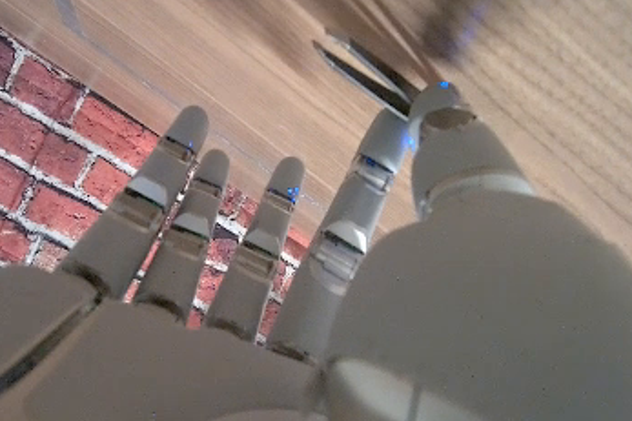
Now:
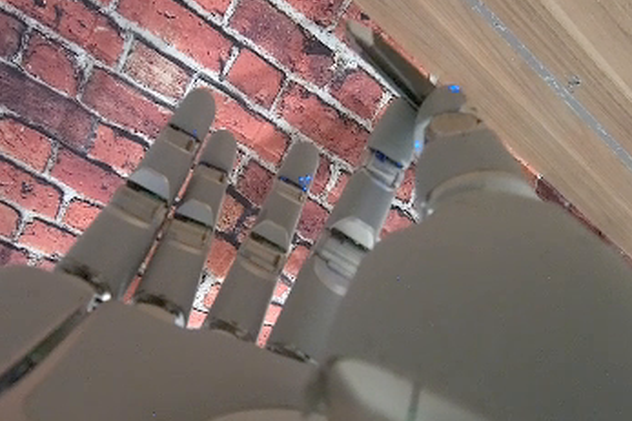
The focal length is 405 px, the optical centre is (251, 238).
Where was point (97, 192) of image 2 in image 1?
out of view
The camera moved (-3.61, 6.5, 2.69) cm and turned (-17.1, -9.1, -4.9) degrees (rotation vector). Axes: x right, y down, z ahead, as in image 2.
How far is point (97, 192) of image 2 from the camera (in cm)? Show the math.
Same point in image 1: out of view, so can't triangulate
Depth ≈ 70.1 cm
